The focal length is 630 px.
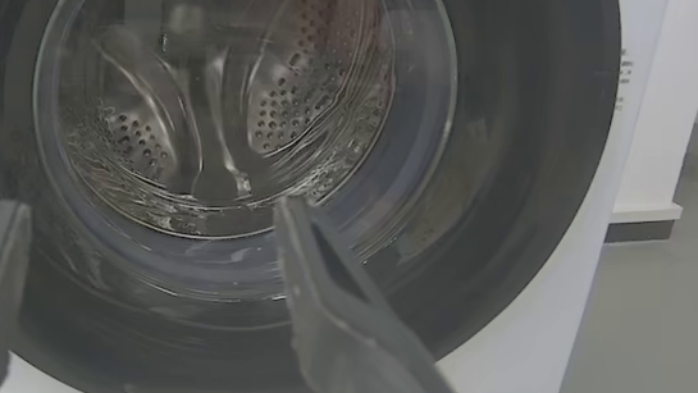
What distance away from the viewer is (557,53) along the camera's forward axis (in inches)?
18.24

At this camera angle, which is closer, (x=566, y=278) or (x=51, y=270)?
(x=51, y=270)

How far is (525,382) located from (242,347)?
0.280m

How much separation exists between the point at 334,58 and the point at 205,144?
0.123 m

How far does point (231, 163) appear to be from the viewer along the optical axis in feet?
1.728

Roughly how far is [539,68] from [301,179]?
19.7 centimetres

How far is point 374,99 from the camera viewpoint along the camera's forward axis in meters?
0.528

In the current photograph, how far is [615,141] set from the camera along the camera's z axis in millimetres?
552

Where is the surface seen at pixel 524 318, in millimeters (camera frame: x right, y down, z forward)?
(144, 105, 604)

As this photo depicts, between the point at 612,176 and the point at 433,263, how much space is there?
0.531 ft

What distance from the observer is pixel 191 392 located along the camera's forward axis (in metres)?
0.495

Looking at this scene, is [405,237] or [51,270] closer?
[51,270]

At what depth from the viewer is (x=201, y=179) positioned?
0.523 metres

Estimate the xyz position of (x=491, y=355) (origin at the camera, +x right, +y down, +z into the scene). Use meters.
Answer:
(0.120, 0.140, 0.613)

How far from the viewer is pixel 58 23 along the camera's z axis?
0.391 meters

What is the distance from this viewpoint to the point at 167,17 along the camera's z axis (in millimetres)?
443

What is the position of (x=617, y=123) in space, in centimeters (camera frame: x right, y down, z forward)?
(19.8, -5.6, 54.7)

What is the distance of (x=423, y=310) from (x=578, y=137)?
166 mm

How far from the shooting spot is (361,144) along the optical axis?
1.797ft

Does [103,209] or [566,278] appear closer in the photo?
[103,209]

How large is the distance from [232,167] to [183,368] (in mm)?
170
